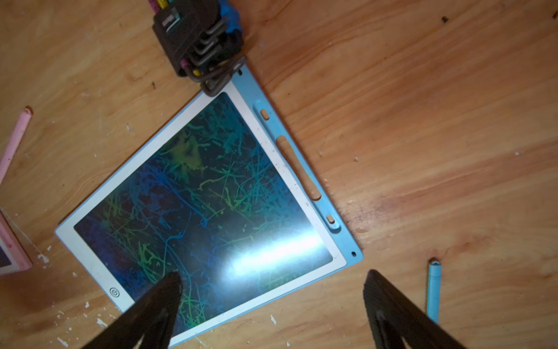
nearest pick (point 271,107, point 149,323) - point 149,323
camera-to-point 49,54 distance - 178mm
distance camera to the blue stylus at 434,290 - 168mm
